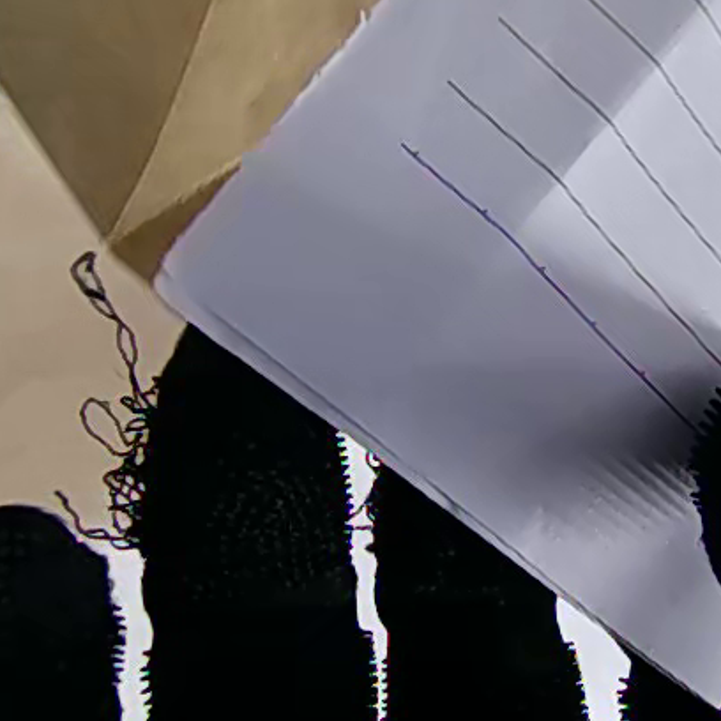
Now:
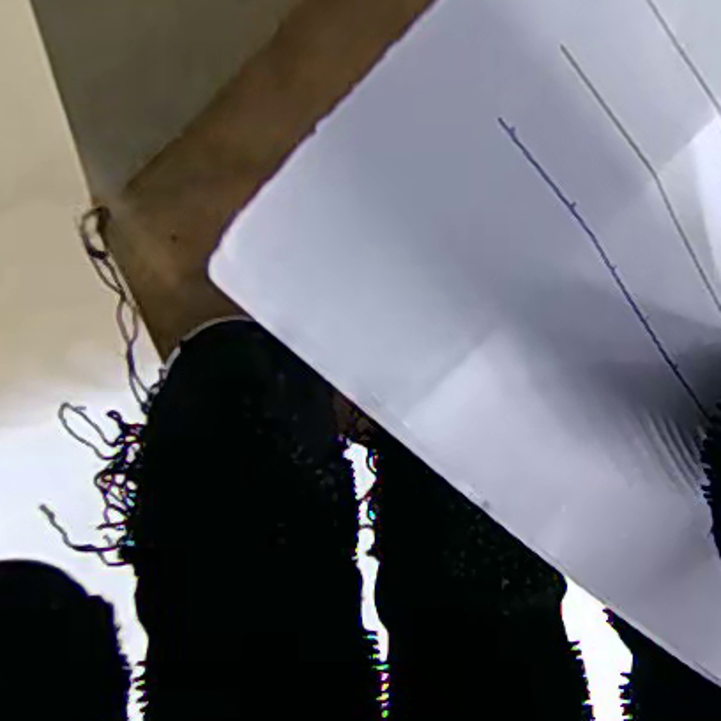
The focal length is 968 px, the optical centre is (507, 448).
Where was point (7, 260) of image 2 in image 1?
[18, 439]
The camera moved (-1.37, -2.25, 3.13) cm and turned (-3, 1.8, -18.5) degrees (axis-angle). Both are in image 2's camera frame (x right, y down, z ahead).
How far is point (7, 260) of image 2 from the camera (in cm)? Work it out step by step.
In image 1: (18, 439)
Lens distortion: small
Corrected for the turn = (18, 439) rotated by (3, -1.8, 18.5) degrees = (14, 225)
Disparity in y = 225 - 260 = -35 px
Pixels from centre = 225 - 448 = -223 px
Depth = (focal length × move down - pixels from centre × move ahead) / disparity = (968 × (-2.25) - (-223) × 3.13) / (-35) = (-2178 - (-697.99)) / (-35) = -1480.01 / (-35) = 42.3 cm
